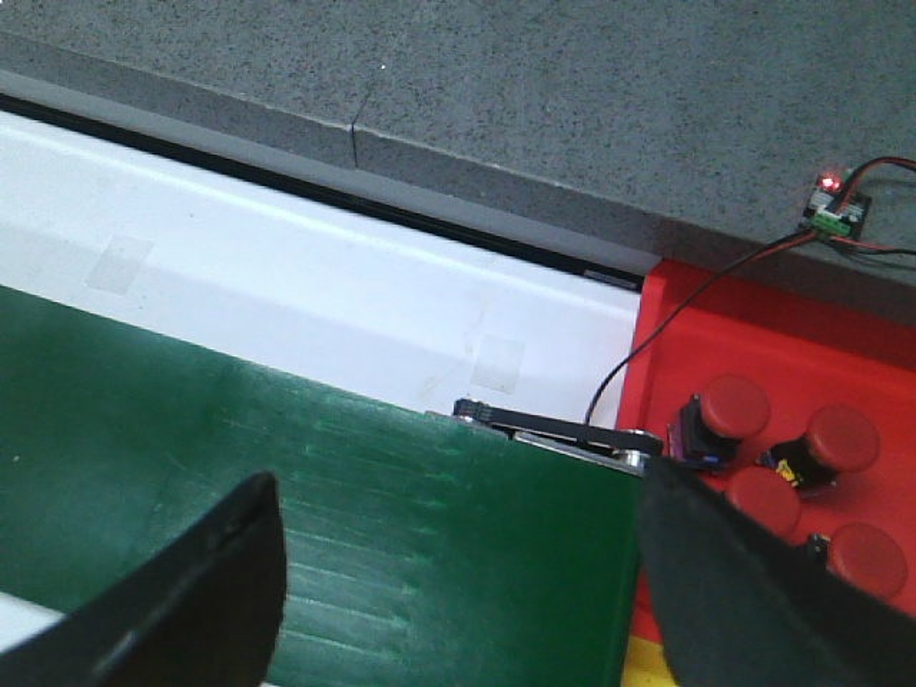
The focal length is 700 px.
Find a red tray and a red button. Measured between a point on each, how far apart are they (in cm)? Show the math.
Red tray: at (816, 354), depth: about 49.2 cm
Red button: at (733, 401), depth: about 38.6 cm
Difference across the image: about 10.1 cm
Depth difference = 49.2 - 38.6 = 10.6 cm
Straight-line distance = sqrt(difference across the image^2 + depth difference^2) = sqrt(10.1^2 + 10.6^2) = 14.6 cm
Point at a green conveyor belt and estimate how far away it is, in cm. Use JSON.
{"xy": [463, 554], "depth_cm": 34.9}
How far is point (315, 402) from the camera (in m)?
0.383
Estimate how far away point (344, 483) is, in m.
0.363
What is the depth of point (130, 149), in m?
0.556
